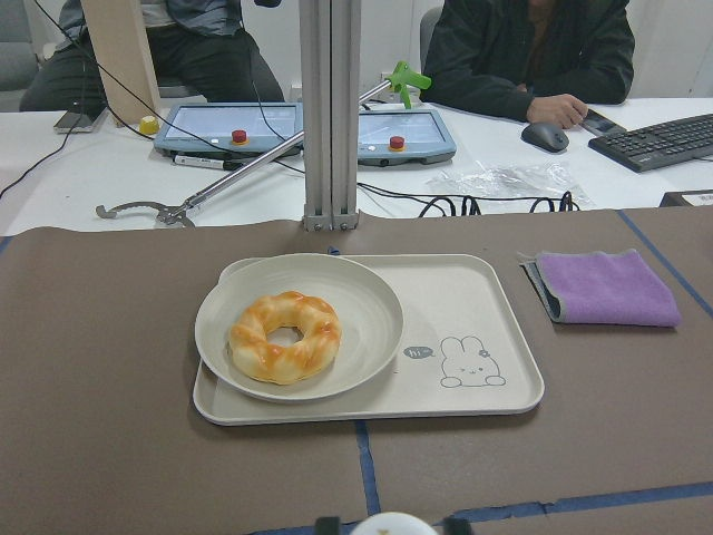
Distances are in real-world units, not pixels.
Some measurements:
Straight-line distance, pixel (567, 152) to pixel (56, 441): 106 centimeters.
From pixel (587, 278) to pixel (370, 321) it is 26 centimeters.
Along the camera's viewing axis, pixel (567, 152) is 111 centimeters out.
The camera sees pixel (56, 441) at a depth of 42 centimeters.
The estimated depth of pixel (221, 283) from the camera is 53 centimeters.
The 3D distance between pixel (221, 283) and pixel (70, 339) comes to 15 centimeters.
